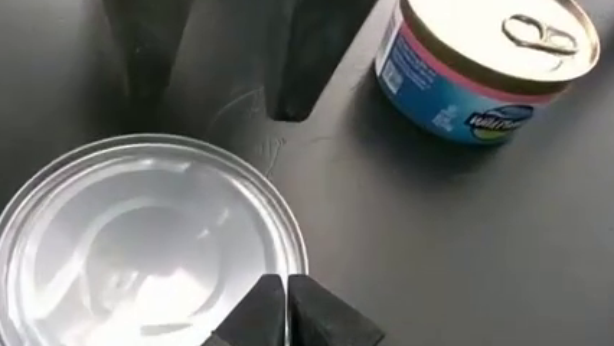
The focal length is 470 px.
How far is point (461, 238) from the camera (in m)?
0.180
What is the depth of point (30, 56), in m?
0.195
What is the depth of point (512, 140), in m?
0.213
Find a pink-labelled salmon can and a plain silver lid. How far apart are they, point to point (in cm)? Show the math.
Pink-labelled salmon can: at (486, 42), depth: about 18.4 cm
Plain silver lid: at (144, 260), depth: about 14.9 cm
Offset in the image plane: about 15.2 cm
Depth offset = 18.4 - 14.9 = 3.5 cm
Total distance = sqrt(offset in the image plane^2 + depth offset^2) = sqrt(15.2^2 + 3.5^2) = 15.6 cm
